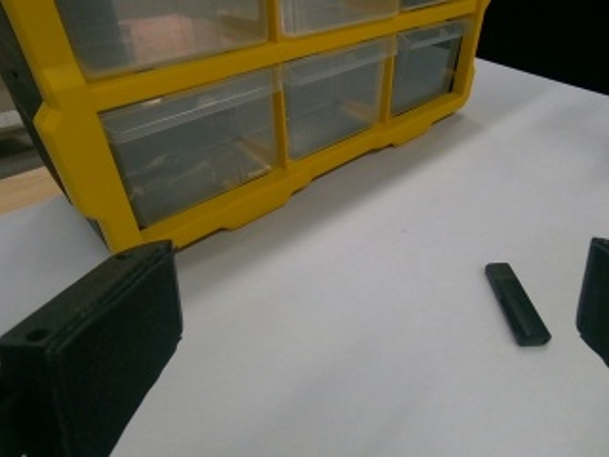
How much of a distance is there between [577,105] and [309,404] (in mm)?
488

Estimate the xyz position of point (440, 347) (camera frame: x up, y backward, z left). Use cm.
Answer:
(-6.7, -22.7, -7.7)

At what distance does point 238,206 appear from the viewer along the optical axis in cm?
30.0

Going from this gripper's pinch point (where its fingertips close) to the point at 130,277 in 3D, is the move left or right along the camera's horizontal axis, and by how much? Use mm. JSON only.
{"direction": "left", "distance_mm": 50}

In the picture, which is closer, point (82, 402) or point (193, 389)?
point (82, 402)

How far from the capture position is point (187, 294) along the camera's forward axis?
264mm

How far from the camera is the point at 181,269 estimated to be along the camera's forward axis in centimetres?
28.1

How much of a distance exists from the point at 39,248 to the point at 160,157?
122mm

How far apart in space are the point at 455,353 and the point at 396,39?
0.827 ft

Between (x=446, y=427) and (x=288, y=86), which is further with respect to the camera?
(x=288, y=86)

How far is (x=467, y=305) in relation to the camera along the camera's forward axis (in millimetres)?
249

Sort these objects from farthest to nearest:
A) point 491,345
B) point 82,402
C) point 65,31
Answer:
point 491,345 → point 65,31 → point 82,402

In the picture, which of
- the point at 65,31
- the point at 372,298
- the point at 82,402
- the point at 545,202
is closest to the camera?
the point at 82,402

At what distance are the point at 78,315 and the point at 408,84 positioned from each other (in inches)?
15.00

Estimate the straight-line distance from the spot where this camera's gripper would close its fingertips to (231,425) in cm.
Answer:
13.3

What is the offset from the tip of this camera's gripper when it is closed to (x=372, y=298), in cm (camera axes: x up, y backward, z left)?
(-3.6, -14.5, -2.4)

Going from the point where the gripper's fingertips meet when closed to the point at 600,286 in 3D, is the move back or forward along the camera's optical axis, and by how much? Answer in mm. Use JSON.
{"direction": "back", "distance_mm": 37}

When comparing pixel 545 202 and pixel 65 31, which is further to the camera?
pixel 545 202

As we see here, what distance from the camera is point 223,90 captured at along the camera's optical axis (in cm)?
25.3

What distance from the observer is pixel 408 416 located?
19.8cm

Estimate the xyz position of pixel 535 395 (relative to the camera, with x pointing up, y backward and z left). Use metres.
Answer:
(-0.086, -0.203, -0.119)

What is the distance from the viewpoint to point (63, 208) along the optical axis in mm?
337

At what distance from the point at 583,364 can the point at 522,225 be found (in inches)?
4.81

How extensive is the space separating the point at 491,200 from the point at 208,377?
25.6cm

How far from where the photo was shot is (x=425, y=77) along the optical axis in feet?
1.321

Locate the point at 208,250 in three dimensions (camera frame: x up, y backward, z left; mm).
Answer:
(-15, -296, 67)

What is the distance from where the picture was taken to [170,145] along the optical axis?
259mm
